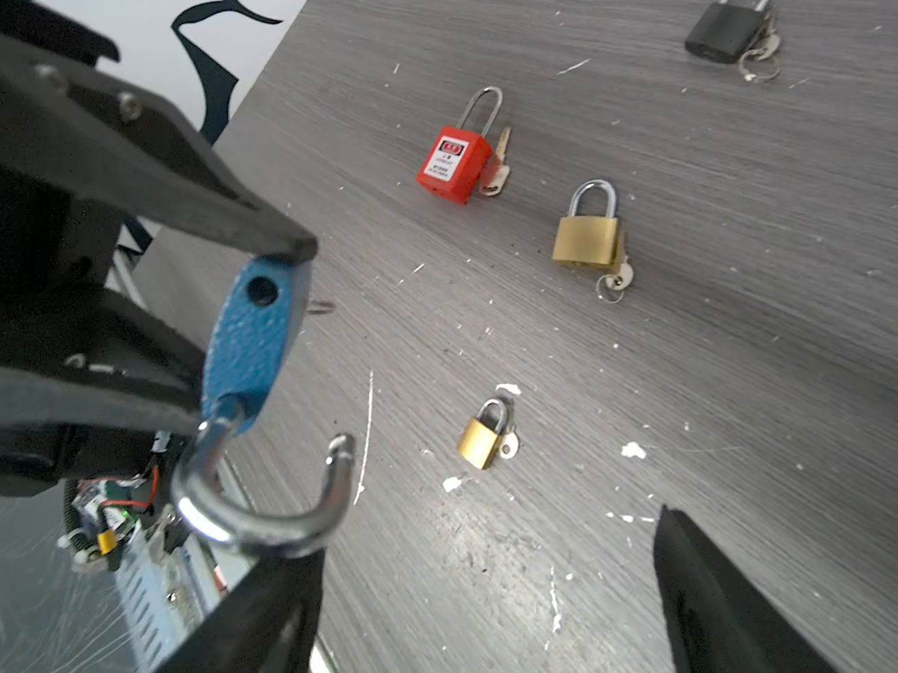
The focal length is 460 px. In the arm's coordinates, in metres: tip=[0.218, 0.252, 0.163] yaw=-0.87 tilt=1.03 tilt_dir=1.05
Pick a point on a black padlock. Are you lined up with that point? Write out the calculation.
Black padlock: at (726, 31)
Spot straight below the gripper: (653, 526)
Gap right in the picture: about 0.085 m
Gap up in the picture: about 0.239 m
Picture right, in the arm's axes = (cos(yaw), sin(yaw)) = (cos(-0.87), sin(-0.87)) = (0.645, -0.764)
Picture up, in the arm's axes = (-sin(yaw), cos(yaw)) = (0.764, 0.645)
Move = gap right * picture right + gap up * picture up = 0.085 * (0.645, -0.764) + 0.239 * (0.764, 0.645) = (0.237, 0.089) m
Target = tip + move = (0.218, 0.252) + (0.237, 0.089) = (0.455, 0.341) m
Length of the move = sqrt(0.237^2 + 0.089^2) = 0.253 m
Lined up (within 0.02 m)? 0.253 >= 0.02, so no
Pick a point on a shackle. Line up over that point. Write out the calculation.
Shackle: at (598, 183)
Spot straight below the gripper: (653, 526)
Gap right in the picture: about -0.003 m
Gap up in the picture: about 0.174 m
Picture right, in the arm's axes = (cos(yaw), sin(yaw)) = (cos(-0.87), sin(-0.87)) = (0.645, -0.764)
Picture up, in the arm's axes = (-sin(yaw), cos(yaw)) = (0.764, 0.645)
Move = gap right * picture right + gap up * picture up = -0.003 * (0.645, -0.764) + 0.174 * (0.764, 0.645) = (0.131, 0.115) m
Target = tip + move = (0.218, 0.252) + (0.131, 0.115) = (0.349, 0.367) m
Length of the move = sqrt(0.131^2 + 0.115^2) = 0.174 m
Lined up already (within 0.02 m)? 0.174 >= 0.02, so no
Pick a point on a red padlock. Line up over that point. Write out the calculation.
Red padlock: at (450, 172)
Spot straight below the gripper: (653, 526)
Gap right in the picture: about -0.100 m
Gap up in the picture: about 0.209 m
Picture right, in the arm's axes = (cos(yaw), sin(yaw)) = (cos(-0.87), sin(-0.87)) = (0.645, -0.764)
Picture up, in the arm's axes = (-sin(yaw), cos(yaw)) = (0.764, 0.645)
Move = gap right * picture right + gap up * picture up = -0.100 * (0.645, -0.764) + 0.209 * (0.764, 0.645) = (0.095, 0.211) m
Target = tip + move = (0.218, 0.252) + (0.095, 0.211) = (0.313, 0.463) m
Length of the move = sqrt(0.095^2 + 0.211^2) = 0.231 m
Lined up already (within 0.02 m)? 0.231 >= 0.02, so no
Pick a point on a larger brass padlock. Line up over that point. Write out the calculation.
Larger brass padlock: at (588, 235)
Spot straight below the gripper: (653, 526)
Gap right in the picture: about -0.010 m
Gap up in the picture: about 0.140 m
Picture right, in the arm's axes = (cos(yaw), sin(yaw)) = (cos(-0.87), sin(-0.87)) = (0.645, -0.764)
Picture up, in the arm's axes = (-sin(yaw), cos(yaw)) = (0.764, 0.645)
Move = gap right * picture right + gap up * picture up = -0.010 * (0.645, -0.764) + 0.140 * (0.764, 0.645) = (0.101, 0.098) m
Target = tip + move = (0.218, 0.252) + (0.101, 0.098) = (0.319, 0.350) m
Length of the move = sqrt(0.101^2 + 0.098^2) = 0.141 m
Lined up already (within 0.02 m)? 0.141 >= 0.02, so no
